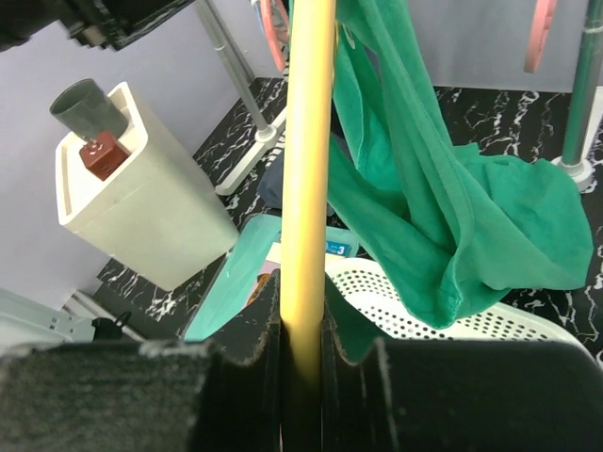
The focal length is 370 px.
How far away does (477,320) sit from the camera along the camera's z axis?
1.549ft

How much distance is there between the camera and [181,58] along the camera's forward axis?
0.911m

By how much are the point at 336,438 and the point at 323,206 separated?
52 mm

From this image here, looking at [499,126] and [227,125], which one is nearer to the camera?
[499,126]

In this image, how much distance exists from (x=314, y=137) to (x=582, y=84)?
1.616 feet

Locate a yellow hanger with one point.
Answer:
(310, 141)

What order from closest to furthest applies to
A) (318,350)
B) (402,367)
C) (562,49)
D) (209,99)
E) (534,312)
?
1. (402,367)
2. (318,350)
3. (534,312)
4. (562,49)
5. (209,99)

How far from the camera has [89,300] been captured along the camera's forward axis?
32.38 inches

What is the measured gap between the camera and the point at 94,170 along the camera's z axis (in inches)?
21.35

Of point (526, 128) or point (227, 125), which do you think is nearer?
point (526, 128)

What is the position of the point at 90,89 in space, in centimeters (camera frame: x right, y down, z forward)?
(-37.1, -24.3, 63.2)

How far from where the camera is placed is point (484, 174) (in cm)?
57.0

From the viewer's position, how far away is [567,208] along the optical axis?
1.589 feet

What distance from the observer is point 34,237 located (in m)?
0.758

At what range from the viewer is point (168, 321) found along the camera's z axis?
710 mm

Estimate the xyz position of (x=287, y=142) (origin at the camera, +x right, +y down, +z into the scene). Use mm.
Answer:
(-4, -23, 95)

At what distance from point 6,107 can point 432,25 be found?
0.805 meters

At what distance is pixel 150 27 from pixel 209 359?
23.6 cm
